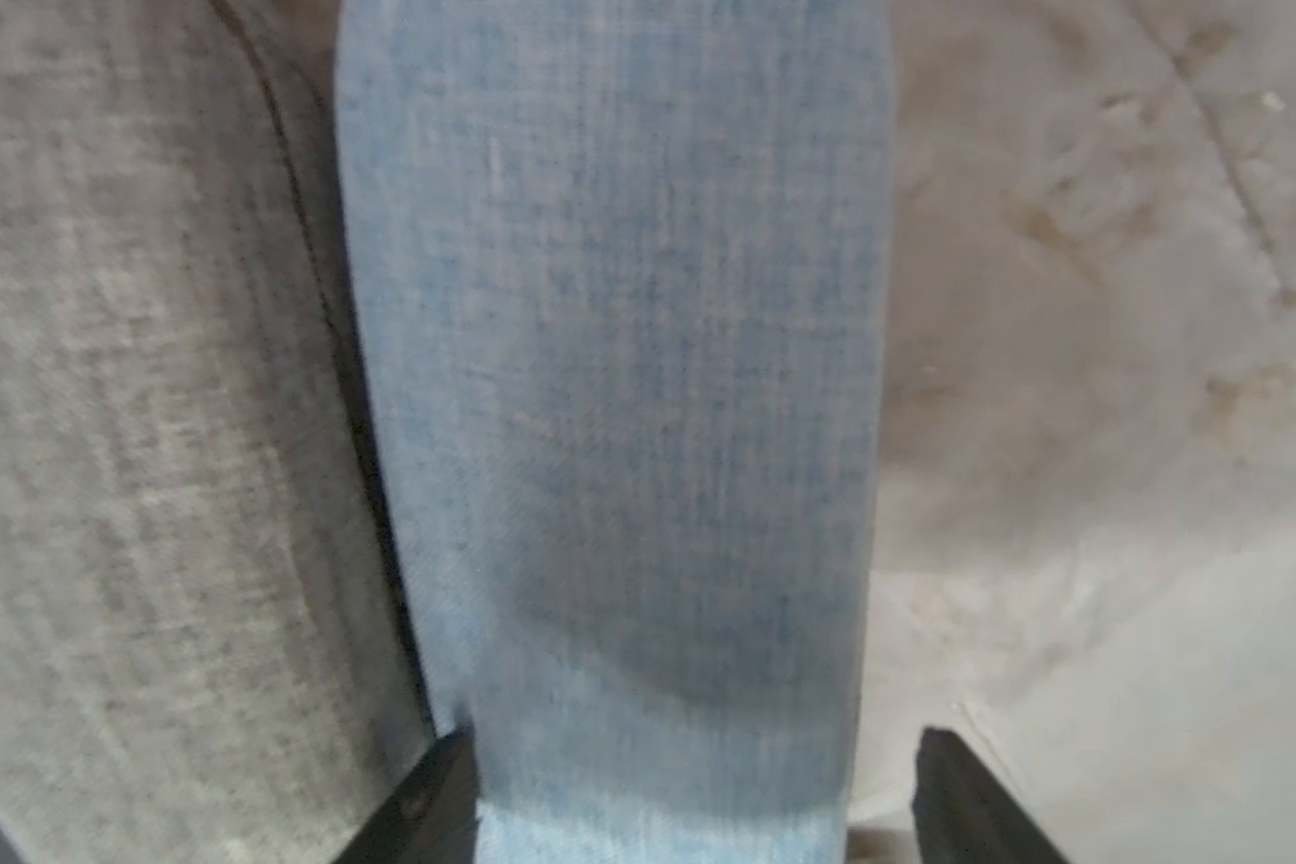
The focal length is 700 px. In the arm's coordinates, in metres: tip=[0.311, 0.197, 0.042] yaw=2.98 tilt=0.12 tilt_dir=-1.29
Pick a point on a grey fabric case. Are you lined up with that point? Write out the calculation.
Grey fabric case: pixel (47, 350)
Going straight down, the gripper lands at: (705, 772)
Offset right in the image ~ -0.062 m
Offset up in the image ~ 0.060 m
Image right, in the arm's axes = (cos(yaw), sin(yaw)) = (cos(2.98), sin(2.98)) = (-0.987, 0.161)
Image up, in the arm's axes = (-sin(yaw), cos(yaw)) = (-0.161, -0.987)
Move = offset right * image right + offset up * image up = -0.062 * (-0.987, 0.161) + 0.060 * (-0.161, -0.987) = (0.052, -0.069) m
Goal = tip + move = (0.311, 0.197) + (0.052, -0.069) = (0.363, 0.128) m
Distance to move = sqrt(0.052**2 + (-0.069)**2) = 0.086 m
Lined up (within 0.02 m)? 0.086 >= 0.02, so no
